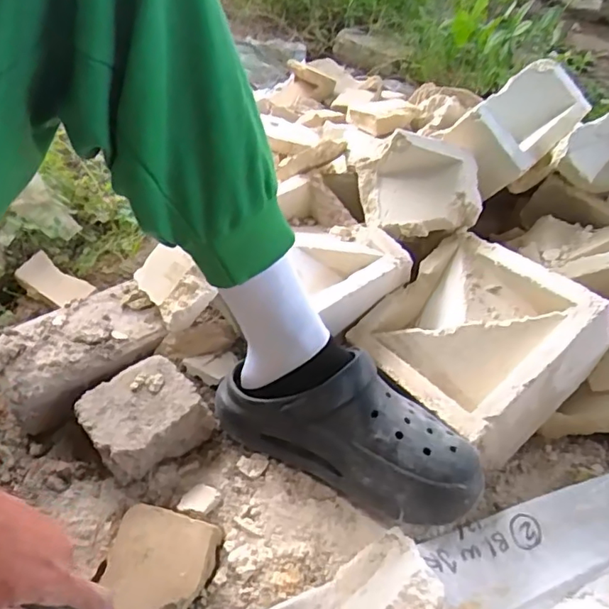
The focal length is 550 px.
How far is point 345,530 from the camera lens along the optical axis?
0.516 m

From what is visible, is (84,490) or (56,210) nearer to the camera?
(84,490)

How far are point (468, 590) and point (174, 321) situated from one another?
391 millimetres

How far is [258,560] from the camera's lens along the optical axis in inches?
19.61

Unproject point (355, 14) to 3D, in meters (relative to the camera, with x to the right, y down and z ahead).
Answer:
(0.130, -0.741, 1.417)

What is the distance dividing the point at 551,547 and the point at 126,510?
15.69 inches

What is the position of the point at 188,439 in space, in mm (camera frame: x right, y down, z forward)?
(-119, 138, 566)

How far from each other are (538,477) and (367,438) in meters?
0.222

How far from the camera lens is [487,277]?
62.8cm

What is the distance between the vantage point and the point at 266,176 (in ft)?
1.418

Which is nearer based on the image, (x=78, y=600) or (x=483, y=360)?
(x=78, y=600)

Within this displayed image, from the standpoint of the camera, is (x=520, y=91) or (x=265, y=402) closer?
(x=265, y=402)

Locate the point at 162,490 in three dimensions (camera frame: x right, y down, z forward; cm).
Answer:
(-13.8, 18.1, 54.0)

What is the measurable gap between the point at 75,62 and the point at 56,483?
15.59 inches

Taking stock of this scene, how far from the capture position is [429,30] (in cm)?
124.9

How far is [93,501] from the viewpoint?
534 mm

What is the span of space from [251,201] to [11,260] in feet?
1.529

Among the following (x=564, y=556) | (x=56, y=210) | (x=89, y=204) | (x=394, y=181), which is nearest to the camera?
(x=564, y=556)

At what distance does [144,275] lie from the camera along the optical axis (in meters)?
0.637

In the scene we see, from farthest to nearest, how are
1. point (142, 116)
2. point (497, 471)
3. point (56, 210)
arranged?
point (56, 210), point (497, 471), point (142, 116)

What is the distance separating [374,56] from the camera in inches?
48.33

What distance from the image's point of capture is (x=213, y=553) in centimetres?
49.4

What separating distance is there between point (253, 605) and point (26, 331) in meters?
0.369
